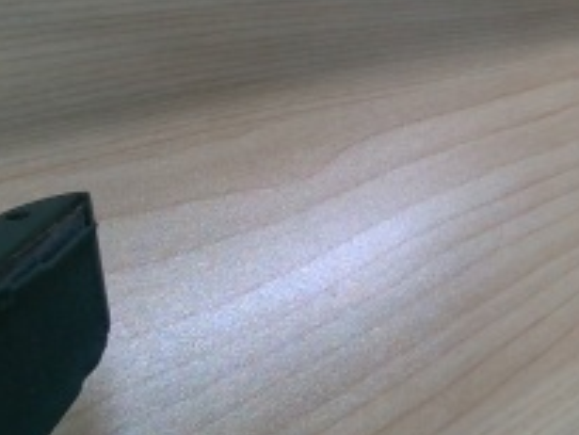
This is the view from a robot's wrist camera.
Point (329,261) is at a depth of 0.145 metres.
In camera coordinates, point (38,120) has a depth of 0.145 metres.
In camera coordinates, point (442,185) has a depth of 0.166 metres.
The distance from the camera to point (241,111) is 0.161 metres.
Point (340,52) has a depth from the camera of 0.182 metres.
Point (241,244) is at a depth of 0.141 metres.
